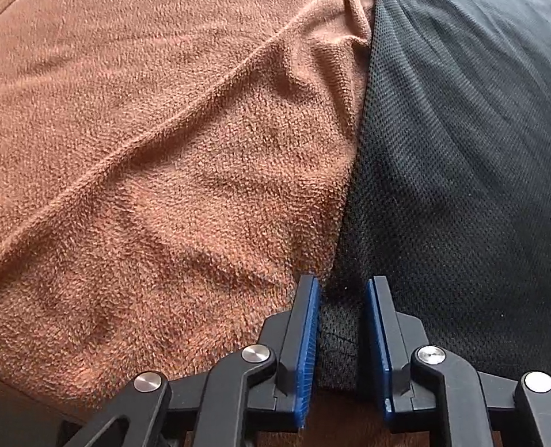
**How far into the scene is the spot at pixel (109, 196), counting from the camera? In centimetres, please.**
11.7 cm

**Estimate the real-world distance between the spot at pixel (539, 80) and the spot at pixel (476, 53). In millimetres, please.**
61 mm

